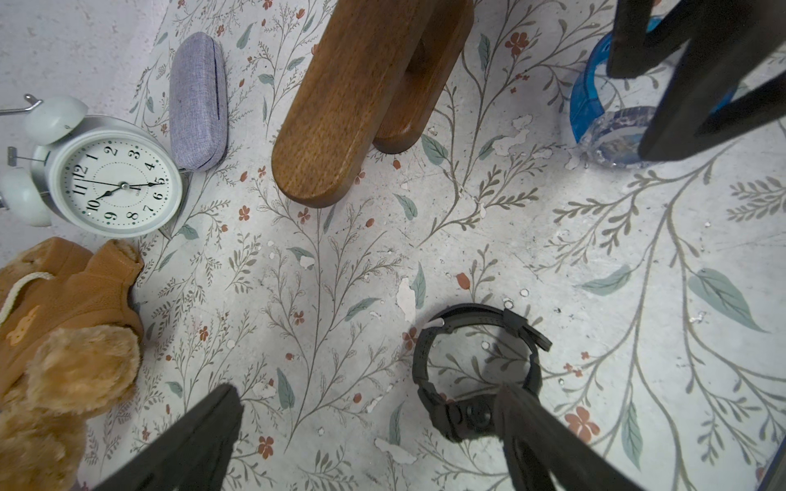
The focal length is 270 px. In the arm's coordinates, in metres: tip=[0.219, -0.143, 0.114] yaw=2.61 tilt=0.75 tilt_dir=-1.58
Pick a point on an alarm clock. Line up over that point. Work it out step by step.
Alarm clock: at (102, 174)
Where the gripper would land: (439, 345)
Offset right in the picture ≈ -0.289 m
Offset up in the picture ≈ 0.137 m
Picture right, in the arm's axes = (cos(yaw), sin(yaw)) = (cos(2.61), sin(2.61)) = (-0.862, 0.507)
Picture up, in the arm's axes = (-sin(yaw), cos(yaw)) = (-0.507, -0.862)
Move = offset right * picture right + offset up * picture up = -0.289 * (-0.862, 0.507) + 0.137 * (-0.507, -0.862) = (0.180, -0.265) m
Target = tip + move = (0.219, -0.143) + (0.180, -0.265) = (0.399, -0.408) m
Length of the move = sqrt(0.180^2 + (-0.265)^2) = 0.320 m
Lined up before the move (within 0.02 m)? 0.320 >= 0.02, so no
